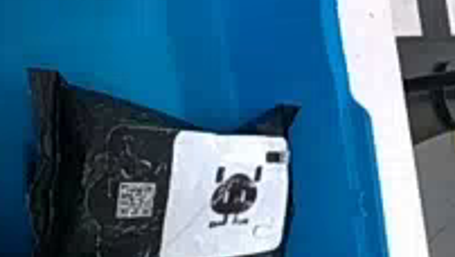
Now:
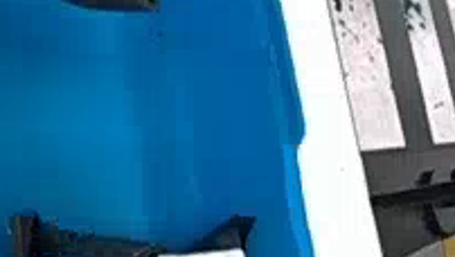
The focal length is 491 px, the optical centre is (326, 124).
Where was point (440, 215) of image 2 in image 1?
[452, 107]
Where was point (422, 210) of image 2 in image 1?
[434, 104]
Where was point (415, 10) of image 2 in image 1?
out of view
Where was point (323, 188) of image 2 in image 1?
[354, 32]
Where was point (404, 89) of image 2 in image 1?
out of view
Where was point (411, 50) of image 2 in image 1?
out of view
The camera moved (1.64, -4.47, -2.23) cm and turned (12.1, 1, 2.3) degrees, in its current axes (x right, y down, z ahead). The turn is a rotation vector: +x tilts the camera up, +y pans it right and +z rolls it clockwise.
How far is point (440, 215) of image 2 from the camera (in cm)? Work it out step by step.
Same point in image 1: (452, 107)
Lens distortion: small
Without the rotation = (452, 107) rotated by (-12.1, -1, -2.3) degrees = (446, 206)
Parallax in y = 206 - 215 = -9 px, too small to triangulate
Depth: about 225.9 cm
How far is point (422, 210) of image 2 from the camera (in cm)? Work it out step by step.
Same point in image 1: (434, 104)
Lens distortion: small
Without the rotation = (434, 104) rotated by (-12.1, -1, -2.3) degrees = (428, 204)
Parallax in x = 428 - 422 = 6 px, too small to triangulate
Depth: about 218.5 cm
